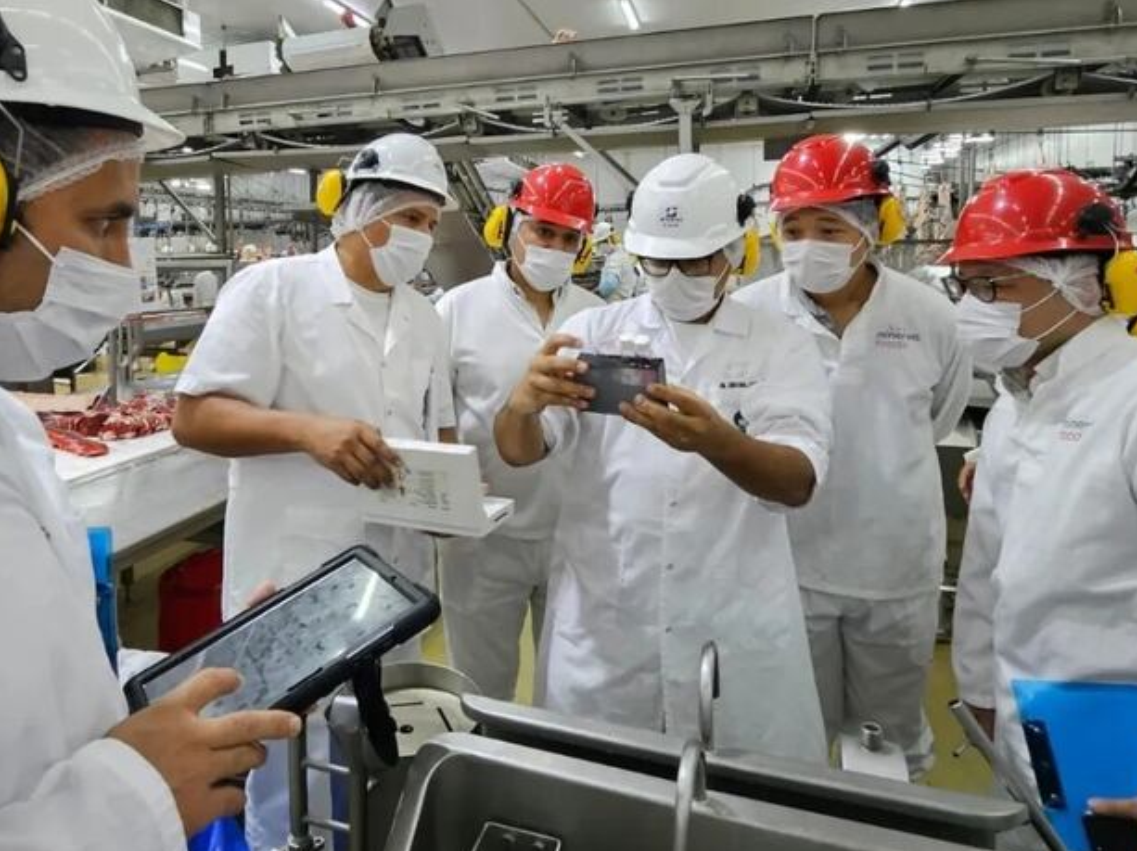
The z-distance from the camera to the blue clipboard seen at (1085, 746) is 4.8 feet.
